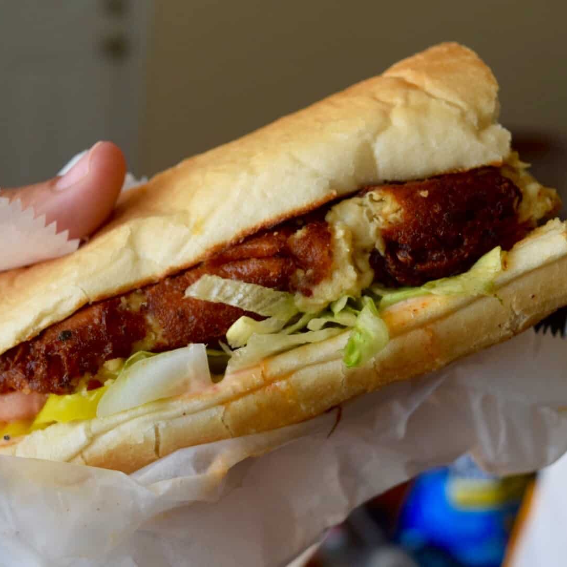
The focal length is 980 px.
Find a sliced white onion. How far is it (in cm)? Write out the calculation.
Pixel: (157, 379)
Edge pixels: (96, 408), (207, 359)
Apparent size = sqrt((207 - 96)^2 + (408 - 359)^2) = 121 px
Actual size: about 3.3 cm
Depth = focal length * actual size / apparent size = 980 * 3.3 / 121 = 26.7 cm
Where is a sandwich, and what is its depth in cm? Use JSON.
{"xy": [267, 278], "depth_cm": 26.5}
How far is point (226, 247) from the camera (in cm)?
26.4
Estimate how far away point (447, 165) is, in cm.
26.4
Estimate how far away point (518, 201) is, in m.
0.275
